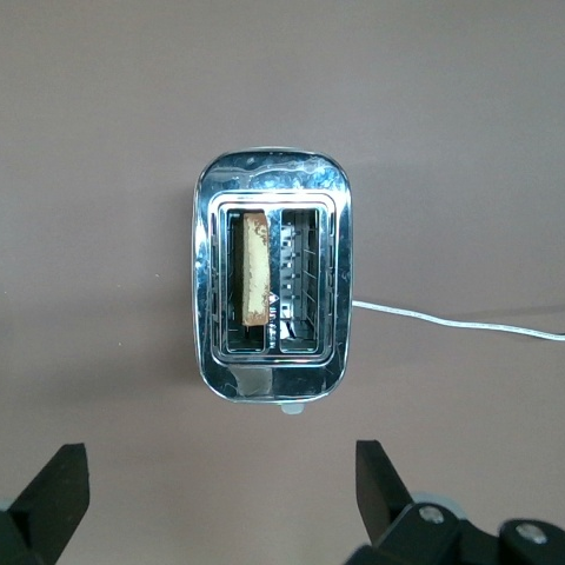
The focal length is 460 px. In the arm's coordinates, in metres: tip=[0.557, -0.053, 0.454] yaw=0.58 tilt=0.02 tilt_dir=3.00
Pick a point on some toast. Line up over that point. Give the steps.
Toast: pixel (257, 268)
Going straight down, the gripper lands at: (242, 318)
Offset right in the image: about 0.014 m
Offset up in the image: about 0.047 m
Image right, in the arm's axes = (cos(yaw), sin(yaw)) = (cos(0.58), sin(0.58)) = (0.836, 0.548)
Image up, in the arm's axes = (-sin(yaw), cos(yaw)) = (-0.548, 0.836)
Move = offset right * image right + offset up * image up = 0.014 * (0.836, 0.548) + 0.047 * (-0.548, 0.836) = (-0.014, 0.047) m
Target = tip + move = (0.557, -0.053) + (-0.014, 0.047) = (0.543, -0.006) m
Length of the move = sqrt((-0.014)^2 + 0.047^2) = 0.049 m
Lined up already (within 0.02 m)? 0.049 >= 0.02, so no
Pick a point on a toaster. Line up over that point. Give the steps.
Toaster: pixel (273, 177)
Going straight down, the gripper lands at: (242, 318)
Offset right in the image: about 0.030 m
Offset up in the image: about 0.132 m
Image right, in the arm's axes = (cos(yaw), sin(yaw)) = (cos(0.58), sin(0.58)) = (0.836, 0.548)
Image up, in the arm's axes = (-sin(yaw), cos(yaw)) = (-0.548, 0.836)
Move = offset right * image right + offset up * image up = 0.030 * (0.836, 0.548) + 0.132 * (-0.548, 0.836) = (-0.047, 0.127) m
Target = tip + move = (0.557, -0.053) + (-0.047, 0.127) = (0.510, 0.074) m
Length of the move = sqrt((-0.047)^2 + 0.127^2) = 0.135 m
Lined up already (within 0.02 m)? 0.135 >= 0.02, so no
